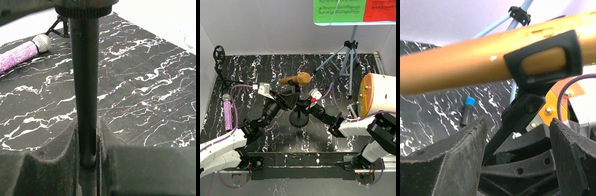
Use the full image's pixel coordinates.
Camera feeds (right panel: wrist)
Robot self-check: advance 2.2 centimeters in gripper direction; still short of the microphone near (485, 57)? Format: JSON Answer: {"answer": false}
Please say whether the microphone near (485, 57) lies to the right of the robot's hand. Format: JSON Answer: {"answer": false}
